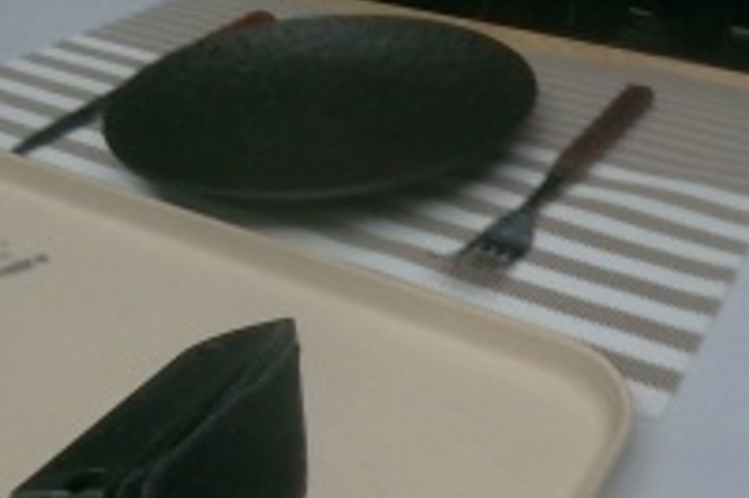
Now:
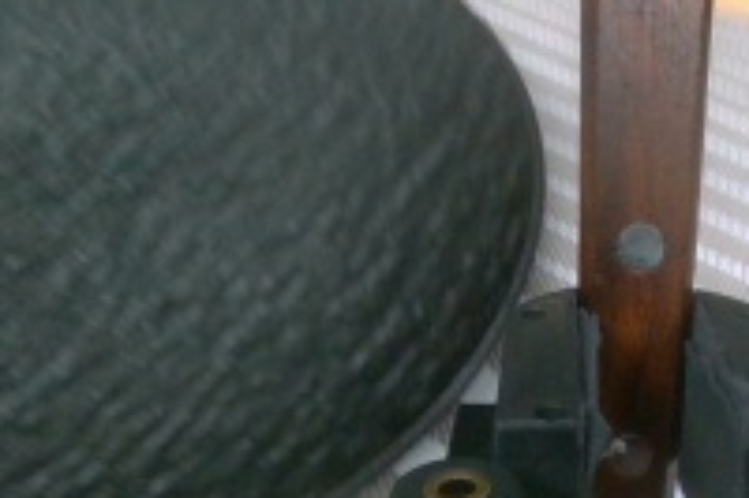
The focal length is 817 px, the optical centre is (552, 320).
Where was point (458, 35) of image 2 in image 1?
[488, 48]
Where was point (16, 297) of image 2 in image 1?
[273, 143]
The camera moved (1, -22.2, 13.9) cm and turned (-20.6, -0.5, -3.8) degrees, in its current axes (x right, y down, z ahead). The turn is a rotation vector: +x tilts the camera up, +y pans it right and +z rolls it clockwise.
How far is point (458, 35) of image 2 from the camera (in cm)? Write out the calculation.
In image 1: (488, 48)
Lens distortion: small
Without the rotation = (488, 48) rotated by (20.6, 0.5, 3.8) degrees = (515, -346)
Parallax in y = -346 - 35 = -381 px
Pixels from centre = -346 - 320 = -666 px
Depth = (focal length * move down - pixels from centre * move ahead) / parallax = (817 * (-22.2) - (-666) * 13.9) / (-381) = (-18137.4 - (-9257.4)) / (-381) = -8880 / (-381) = 23.3 cm
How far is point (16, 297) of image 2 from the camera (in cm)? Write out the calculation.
In image 1: (273, 143)
Lens distortion: small
Without the rotation = (273, 143) rotated by (20.6, 0.5, 3.8) degrees = (260, -228)
Parallax in y = -228 - 297 = -525 px
Pixels from centre = -228 - 320 = -548 px
Depth = (focal length * move down - pixels from centre * move ahead) / parallax = (817 * (-22.2) - (-548) * 13.9) / (-525) = (-18137.4 - (-7617.2)) / (-525) = -10520.2 / (-525) = 20.0 cm
